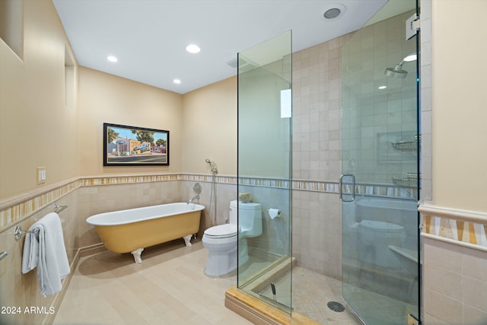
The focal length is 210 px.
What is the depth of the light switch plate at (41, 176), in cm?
151.5
